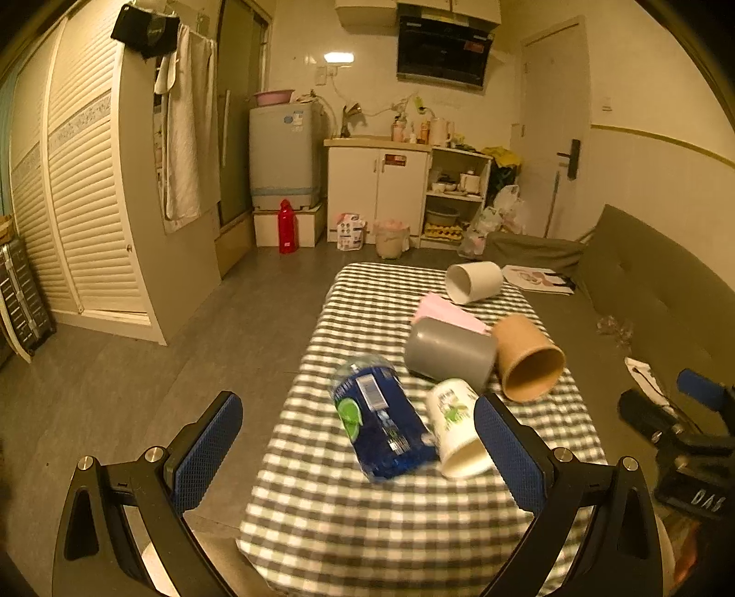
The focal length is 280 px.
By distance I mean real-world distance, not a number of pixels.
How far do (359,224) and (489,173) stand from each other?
1106 millimetres

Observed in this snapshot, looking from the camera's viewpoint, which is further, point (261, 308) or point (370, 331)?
point (261, 308)

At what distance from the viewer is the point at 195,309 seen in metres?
1.312

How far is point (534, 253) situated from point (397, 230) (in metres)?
0.894

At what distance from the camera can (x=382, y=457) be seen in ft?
0.636

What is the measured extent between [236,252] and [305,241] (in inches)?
20.60

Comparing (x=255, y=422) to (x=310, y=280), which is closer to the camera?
(x=255, y=422)

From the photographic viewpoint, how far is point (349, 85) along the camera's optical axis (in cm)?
175.2

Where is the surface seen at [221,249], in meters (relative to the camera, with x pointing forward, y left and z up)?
(1.572, 0.837, 0.403)

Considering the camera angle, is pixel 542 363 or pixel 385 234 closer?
pixel 542 363

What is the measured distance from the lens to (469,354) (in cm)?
28.0

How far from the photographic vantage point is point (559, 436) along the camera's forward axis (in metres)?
0.248

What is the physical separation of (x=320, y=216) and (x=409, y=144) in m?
0.855

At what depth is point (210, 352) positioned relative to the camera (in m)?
1.072

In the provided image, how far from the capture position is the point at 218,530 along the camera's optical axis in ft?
1.695

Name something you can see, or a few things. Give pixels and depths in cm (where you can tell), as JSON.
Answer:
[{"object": "white leaf-print cup", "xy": [455, 427], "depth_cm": 21.6}, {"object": "grey cup", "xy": [448, 352], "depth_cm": 28.7}, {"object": "plain white cup", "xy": [473, 281], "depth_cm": 45.3}, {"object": "pink box", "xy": [448, 315]}, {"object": "blue-labelled bottle", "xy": [381, 416], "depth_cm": 21.7}, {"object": "brown paper cup", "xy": [528, 358]}]

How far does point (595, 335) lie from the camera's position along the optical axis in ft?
2.447

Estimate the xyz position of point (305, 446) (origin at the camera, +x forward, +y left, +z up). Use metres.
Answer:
(0.254, 0.051, -0.130)
